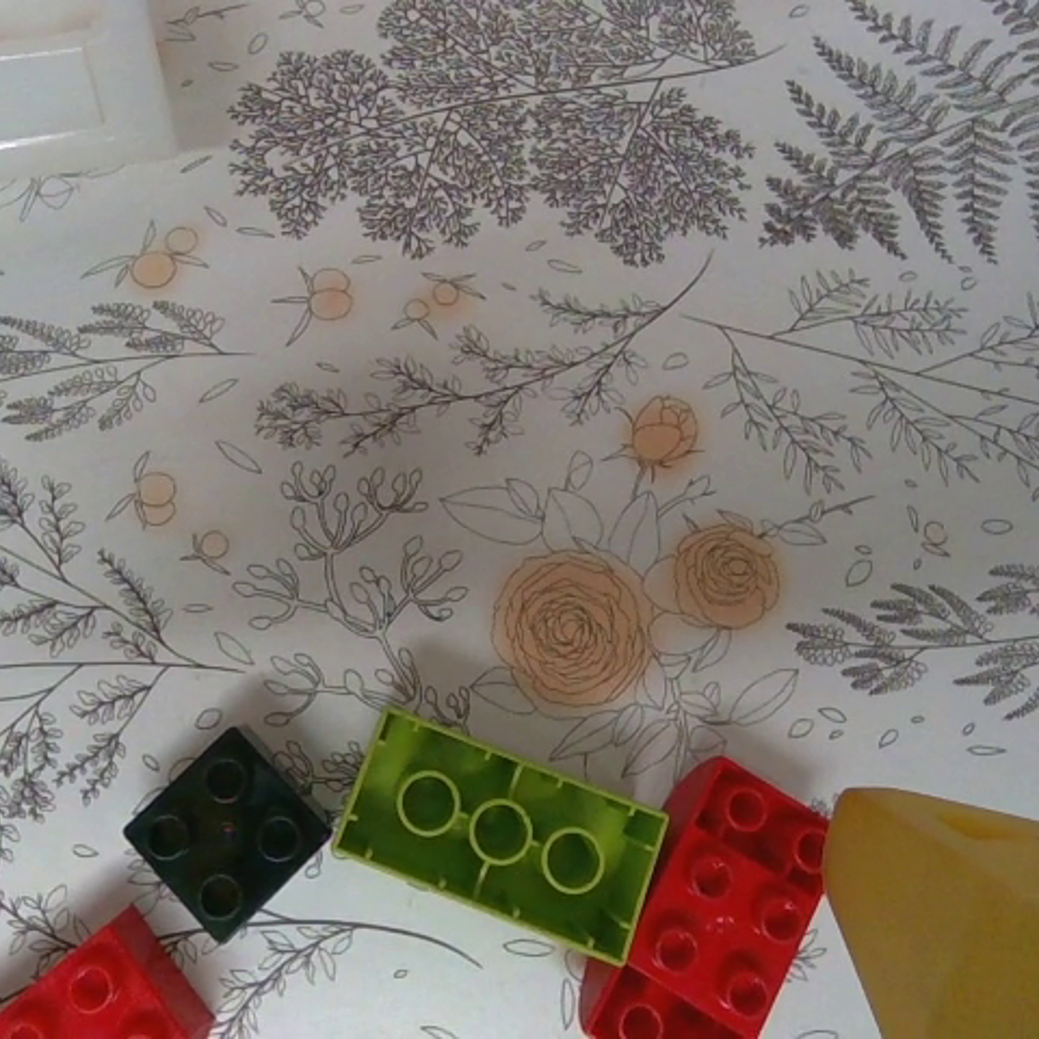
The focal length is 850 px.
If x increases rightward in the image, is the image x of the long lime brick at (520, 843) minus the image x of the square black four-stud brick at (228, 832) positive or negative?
Positive

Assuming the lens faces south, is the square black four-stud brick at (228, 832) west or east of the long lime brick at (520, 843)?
East

